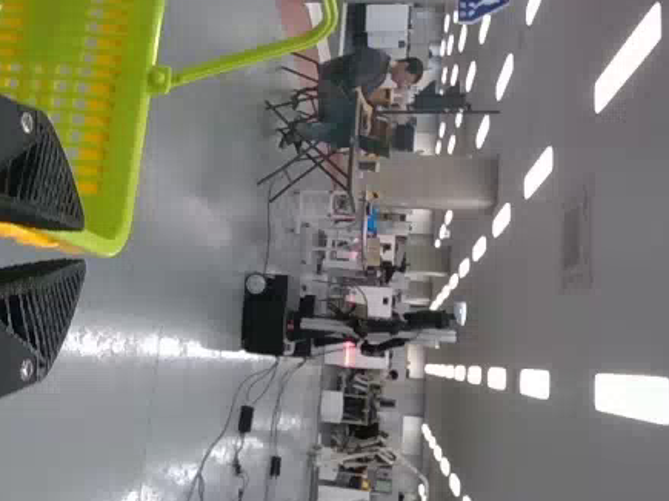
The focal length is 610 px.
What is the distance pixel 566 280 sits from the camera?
5632 millimetres

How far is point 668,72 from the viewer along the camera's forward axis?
3.925 metres

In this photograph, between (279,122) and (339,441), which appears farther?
(339,441)

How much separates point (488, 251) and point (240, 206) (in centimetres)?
534.2

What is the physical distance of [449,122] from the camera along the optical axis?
29.603 ft

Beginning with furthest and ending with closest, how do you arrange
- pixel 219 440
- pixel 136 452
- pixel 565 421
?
pixel 565 421, pixel 219 440, pixel 136 452

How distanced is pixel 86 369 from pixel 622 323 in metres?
3.687

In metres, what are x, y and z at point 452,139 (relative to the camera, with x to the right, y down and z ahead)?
(1.730, -1.654, 9.086)

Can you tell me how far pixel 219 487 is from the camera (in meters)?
4.058

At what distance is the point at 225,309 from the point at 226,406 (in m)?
0.695

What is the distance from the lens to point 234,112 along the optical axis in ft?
12.794

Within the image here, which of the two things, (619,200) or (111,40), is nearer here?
(111,40)

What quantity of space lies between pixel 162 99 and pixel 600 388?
3814 mm

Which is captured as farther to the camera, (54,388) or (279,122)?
(279,122)

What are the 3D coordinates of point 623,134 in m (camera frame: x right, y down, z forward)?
(2.116, -0.859, 4.594)

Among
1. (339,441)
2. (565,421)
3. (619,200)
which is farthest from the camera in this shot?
(339,441)

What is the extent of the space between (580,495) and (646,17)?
357.2 centimetres

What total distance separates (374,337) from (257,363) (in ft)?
3.518

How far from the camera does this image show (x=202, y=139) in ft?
10.835

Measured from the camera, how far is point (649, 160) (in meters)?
4.128

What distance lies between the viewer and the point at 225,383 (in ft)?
13.246

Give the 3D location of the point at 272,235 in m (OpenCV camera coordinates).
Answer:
(-0.543, -0.129, 5.268)

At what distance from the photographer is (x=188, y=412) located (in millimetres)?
3340
